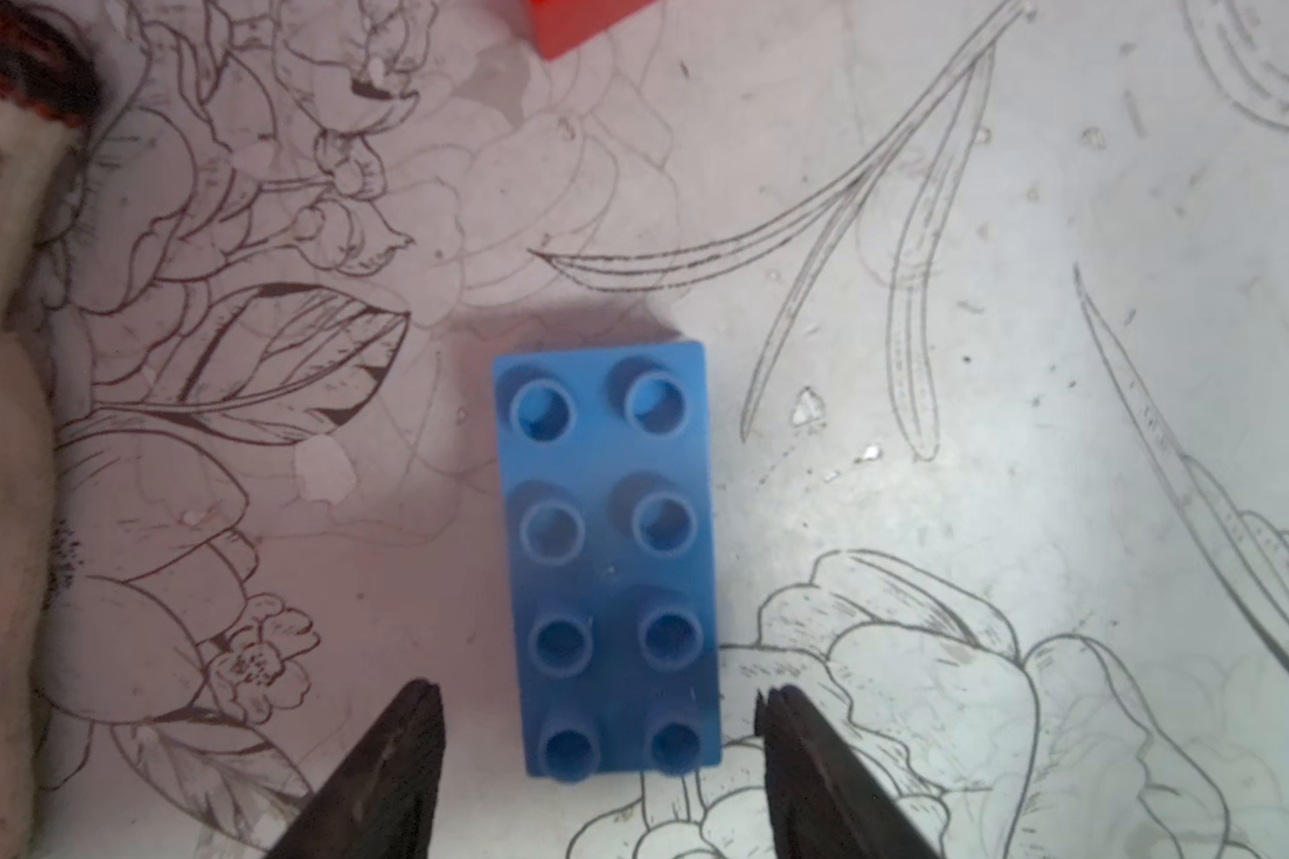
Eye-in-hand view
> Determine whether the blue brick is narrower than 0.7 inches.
No
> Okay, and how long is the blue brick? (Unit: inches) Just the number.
2.5
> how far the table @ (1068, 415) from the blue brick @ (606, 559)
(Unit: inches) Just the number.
3.5
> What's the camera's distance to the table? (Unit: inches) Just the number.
4.3
